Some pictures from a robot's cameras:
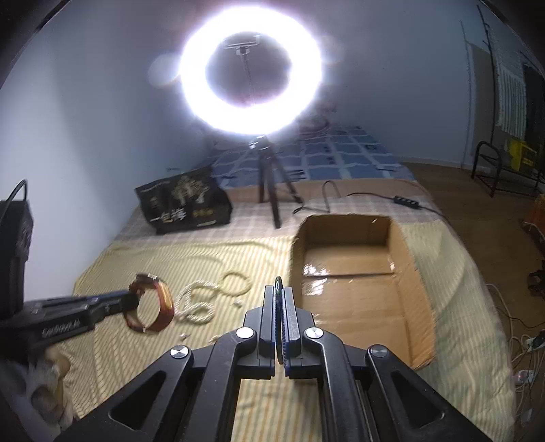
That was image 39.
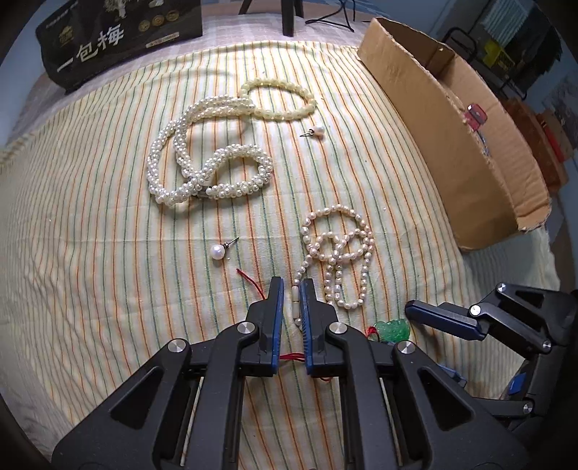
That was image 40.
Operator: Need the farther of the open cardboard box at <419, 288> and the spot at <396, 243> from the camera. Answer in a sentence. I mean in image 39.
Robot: From the camera's viewpoint, the farther of the open cardboard box at <419, 288> and the spot at <396, 243> is the spot at <396, 243>.
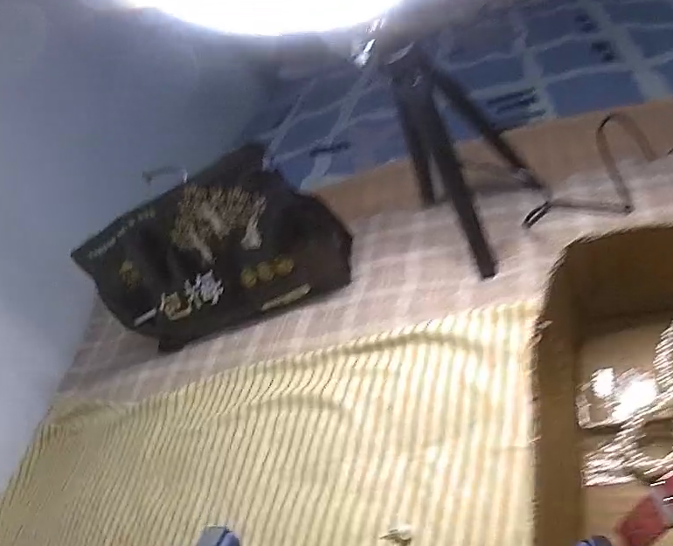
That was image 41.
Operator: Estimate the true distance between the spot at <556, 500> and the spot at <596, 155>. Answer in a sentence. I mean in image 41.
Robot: A straight line from the spot at <556, 500> to the spot at <596, 155> would be 350 millimeters long.
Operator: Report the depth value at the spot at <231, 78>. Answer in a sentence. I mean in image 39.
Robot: Seen from the camera, the spot at <231, 78> lies at a depth of 319 millimeters.
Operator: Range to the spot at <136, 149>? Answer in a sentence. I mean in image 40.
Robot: The distance from the camera to the spot at <136, 149> is 132 millimeters.
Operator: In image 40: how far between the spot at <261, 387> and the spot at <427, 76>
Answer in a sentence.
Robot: distance from the spot at <261, 387> to the spot at <427, 76> is roughly 239 millimeters
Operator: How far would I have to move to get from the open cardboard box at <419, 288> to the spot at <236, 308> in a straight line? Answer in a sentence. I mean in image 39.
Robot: Measured in 3D, the distance from the open cardboard box at <419, 288> to the spot at <236, 308> is 270 millimeters.
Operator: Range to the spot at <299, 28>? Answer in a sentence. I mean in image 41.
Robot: From the lens, the spot at <299, 28> is about 351 millimeters away.
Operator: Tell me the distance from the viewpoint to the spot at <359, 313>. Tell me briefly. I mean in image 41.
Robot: The spot at <359, 313> is at a depth of 429 millimeters.
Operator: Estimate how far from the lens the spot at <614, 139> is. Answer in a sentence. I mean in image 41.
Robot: The distance from the camera to the spot at <614, 139> is 449 millimeters.
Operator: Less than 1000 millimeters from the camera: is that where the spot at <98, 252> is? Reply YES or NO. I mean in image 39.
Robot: YES
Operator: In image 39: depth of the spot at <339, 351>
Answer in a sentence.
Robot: In camera coordinates, the spot at <339, 351> has a depth of 64 millimeters.
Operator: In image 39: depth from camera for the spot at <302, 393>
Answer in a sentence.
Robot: The z-distance from the camera to the spot at <302, 393> is 199 millimeters.
